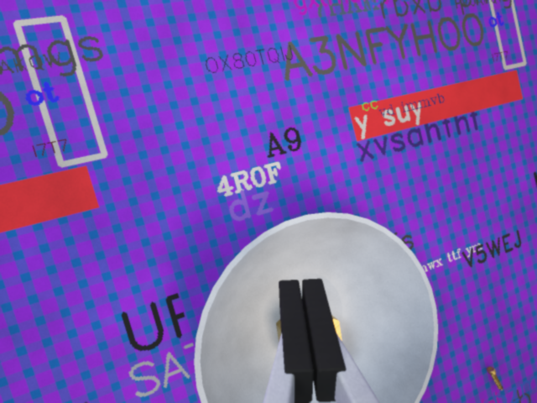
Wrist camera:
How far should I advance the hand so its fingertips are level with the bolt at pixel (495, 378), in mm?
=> 63 mm
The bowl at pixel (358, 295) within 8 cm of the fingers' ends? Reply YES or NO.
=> NO
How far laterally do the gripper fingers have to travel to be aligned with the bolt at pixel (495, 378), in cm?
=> 18.4 cm right
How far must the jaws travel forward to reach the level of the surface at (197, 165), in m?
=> 0.096 m
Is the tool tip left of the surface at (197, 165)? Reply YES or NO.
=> NO
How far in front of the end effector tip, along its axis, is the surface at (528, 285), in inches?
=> 4.3 in
